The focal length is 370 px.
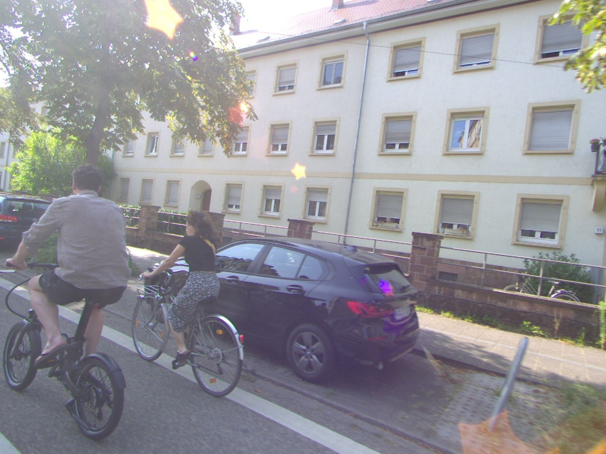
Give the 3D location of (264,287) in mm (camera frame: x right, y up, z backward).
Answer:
(-451, -695, -4447)

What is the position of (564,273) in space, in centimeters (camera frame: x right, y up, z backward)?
(766, -131, -1047)

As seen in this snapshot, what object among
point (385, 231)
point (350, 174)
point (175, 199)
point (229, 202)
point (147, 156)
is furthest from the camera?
point (147, 156)

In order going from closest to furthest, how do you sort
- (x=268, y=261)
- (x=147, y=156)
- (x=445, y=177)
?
(x=268, y=261), (x=445, y=177), (x=147, y=156)

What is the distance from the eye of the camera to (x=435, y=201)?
14020mm

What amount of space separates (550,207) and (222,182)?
1566 cm

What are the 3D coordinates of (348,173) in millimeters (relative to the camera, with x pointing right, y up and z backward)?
(2019, 2260, -16391)

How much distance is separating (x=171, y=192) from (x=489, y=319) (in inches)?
820

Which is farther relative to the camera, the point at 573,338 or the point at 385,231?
the point at 385,231

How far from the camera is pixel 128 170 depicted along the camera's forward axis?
1043 inches

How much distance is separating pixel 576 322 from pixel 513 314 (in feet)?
3.34

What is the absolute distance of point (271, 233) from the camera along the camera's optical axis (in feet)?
61.3

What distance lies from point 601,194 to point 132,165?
2592 cm

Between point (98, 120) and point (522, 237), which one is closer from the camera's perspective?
point (98, 120)

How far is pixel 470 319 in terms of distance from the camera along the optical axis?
24.1 feet

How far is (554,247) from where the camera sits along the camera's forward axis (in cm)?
1160

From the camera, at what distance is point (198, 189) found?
2264 cm

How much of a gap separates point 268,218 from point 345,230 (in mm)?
4483

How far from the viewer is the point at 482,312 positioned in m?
7.30

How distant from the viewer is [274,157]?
18857mm

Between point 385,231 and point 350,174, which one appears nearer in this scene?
point 385,231

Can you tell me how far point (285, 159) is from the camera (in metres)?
18.5

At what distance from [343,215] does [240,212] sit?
624cm
